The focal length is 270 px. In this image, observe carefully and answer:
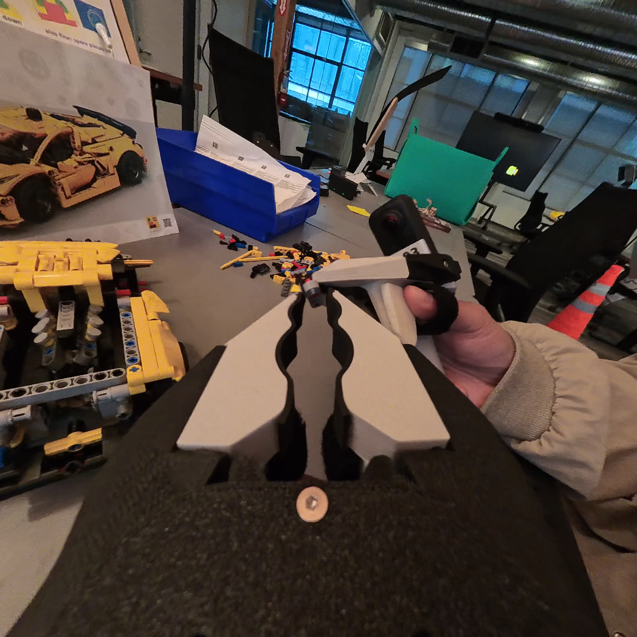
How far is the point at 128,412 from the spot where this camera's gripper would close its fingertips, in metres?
0.130

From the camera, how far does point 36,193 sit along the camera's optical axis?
0.263 meters

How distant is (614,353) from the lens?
8.019ft

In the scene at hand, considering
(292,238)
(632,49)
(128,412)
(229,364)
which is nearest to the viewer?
(229,364)

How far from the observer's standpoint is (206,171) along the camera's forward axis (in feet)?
1.425

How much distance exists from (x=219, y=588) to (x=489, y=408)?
217 mm

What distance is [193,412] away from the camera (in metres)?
0.071

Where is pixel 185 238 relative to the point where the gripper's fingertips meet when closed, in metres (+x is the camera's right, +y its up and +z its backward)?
(-0.204, 0.108, -0.256)

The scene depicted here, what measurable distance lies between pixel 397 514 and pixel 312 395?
201mm

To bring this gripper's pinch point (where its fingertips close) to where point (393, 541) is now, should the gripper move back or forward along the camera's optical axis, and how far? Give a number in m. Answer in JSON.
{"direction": "back", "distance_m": 0.108}

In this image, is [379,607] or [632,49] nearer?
[379,607]

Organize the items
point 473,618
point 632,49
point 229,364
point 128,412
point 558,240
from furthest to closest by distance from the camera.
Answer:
1. point 632,49
2. point 558,240
3. point 128,412
4. point 229,364
5. point 473,618

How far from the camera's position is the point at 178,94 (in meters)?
1.664

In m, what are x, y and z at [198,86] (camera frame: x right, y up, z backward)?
(-0.772, 1.497, -1.721)

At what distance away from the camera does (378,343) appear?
0.095 metres

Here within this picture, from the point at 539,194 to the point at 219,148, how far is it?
17.544 ft

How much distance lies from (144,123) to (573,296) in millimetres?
4077

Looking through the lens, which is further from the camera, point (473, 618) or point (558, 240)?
point (558, 240)

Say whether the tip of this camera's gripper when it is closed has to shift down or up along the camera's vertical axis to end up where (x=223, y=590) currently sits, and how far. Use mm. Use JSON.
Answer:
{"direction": "down", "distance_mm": 55}

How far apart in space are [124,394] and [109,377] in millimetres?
13

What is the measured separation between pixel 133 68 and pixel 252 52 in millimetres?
1253

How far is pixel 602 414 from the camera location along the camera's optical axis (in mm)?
202

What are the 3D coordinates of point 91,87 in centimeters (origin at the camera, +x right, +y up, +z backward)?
(-23.6, 24.0, -27.8)

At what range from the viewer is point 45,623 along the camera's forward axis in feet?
0.131

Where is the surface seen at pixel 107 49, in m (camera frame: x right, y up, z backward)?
(-0.249, 0.319, -0.316)

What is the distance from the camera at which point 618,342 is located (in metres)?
2.591

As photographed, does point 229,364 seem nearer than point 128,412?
Yes
